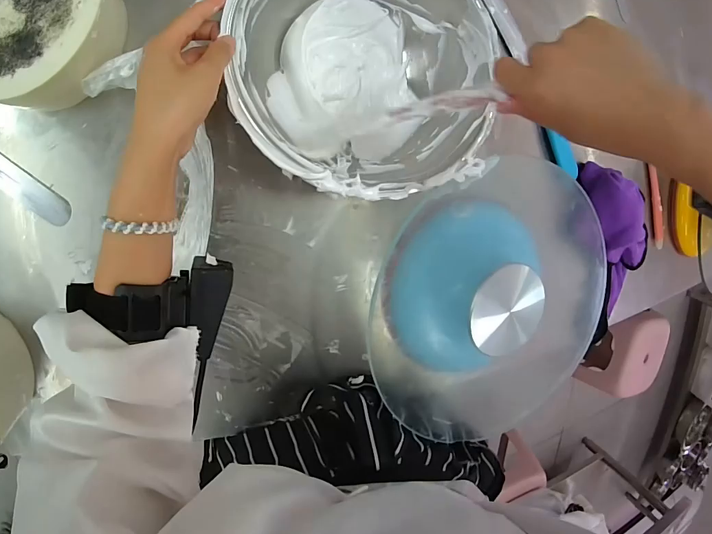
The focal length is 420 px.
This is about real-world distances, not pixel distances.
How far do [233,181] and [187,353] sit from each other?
174 millimetres

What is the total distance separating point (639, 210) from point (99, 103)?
638 millimetres

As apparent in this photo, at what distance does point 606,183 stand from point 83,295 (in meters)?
0.562

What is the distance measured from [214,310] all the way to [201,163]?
138 millimetres

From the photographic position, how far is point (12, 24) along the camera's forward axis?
195 mm

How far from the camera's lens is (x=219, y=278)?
10.78 inches

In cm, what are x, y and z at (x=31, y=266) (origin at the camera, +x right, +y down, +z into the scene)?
(-31.3, -0.1, 32.3)

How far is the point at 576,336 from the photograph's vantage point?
0.449 metres

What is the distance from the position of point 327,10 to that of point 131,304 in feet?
0.989

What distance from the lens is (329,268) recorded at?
1.381 ft

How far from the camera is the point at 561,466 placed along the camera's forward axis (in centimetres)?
239.2

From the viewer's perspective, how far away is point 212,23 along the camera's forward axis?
0.844 feet

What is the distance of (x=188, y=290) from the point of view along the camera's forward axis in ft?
0.862

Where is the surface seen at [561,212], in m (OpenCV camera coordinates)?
(0.224, -0.058, 0.416)

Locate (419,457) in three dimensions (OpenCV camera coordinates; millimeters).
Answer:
(65, 178, 366)

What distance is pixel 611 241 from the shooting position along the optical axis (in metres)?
0.475

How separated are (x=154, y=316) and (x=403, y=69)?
0.320 metres

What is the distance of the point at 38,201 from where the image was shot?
0.314 m
